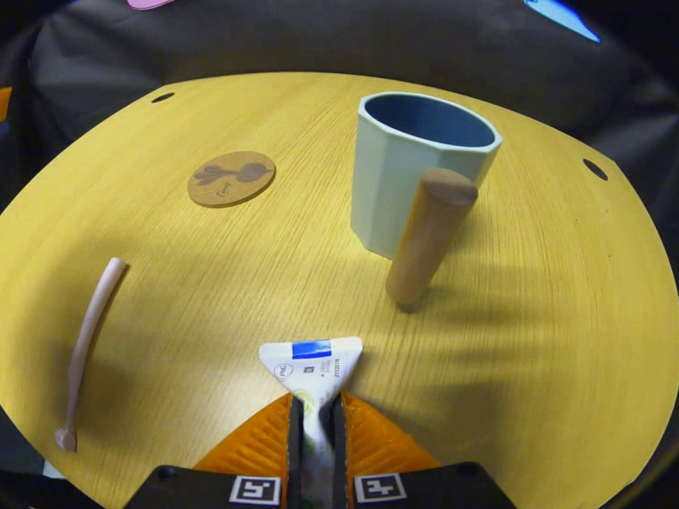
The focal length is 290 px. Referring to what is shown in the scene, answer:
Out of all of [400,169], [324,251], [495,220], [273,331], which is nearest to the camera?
[400,169]

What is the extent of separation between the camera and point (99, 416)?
105 millimetres

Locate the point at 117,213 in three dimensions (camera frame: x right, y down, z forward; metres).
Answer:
(-0.212, -0.053, 0.212)

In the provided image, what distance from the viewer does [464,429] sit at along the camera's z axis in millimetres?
118

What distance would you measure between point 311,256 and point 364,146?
8.6cm

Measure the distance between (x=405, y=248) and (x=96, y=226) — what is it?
0.912 ft

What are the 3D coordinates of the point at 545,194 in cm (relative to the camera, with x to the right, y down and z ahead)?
(22.5, -8.0, 24.5)

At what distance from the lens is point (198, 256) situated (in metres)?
0.183

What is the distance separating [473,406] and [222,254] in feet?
0.632

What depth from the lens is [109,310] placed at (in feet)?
0.502

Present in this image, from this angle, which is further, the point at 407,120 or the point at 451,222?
the point at 407,120

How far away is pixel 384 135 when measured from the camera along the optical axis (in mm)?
118

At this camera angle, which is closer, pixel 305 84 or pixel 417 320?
pixel 417 320

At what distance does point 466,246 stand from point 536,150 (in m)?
0.274

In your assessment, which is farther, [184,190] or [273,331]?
[184,190]

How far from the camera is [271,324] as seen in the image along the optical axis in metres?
0.155

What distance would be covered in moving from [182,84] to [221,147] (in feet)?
1.519

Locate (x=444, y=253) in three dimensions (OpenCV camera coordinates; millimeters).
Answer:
(43, -1, 112)

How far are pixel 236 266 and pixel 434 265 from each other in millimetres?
124

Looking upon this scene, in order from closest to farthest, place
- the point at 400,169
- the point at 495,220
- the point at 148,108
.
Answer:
the point at 400,169 → the point at 495,220 → the point at 148,108

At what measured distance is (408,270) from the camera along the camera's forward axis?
0.124m

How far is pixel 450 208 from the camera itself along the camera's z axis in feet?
0.292

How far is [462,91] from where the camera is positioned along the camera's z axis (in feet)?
1.373
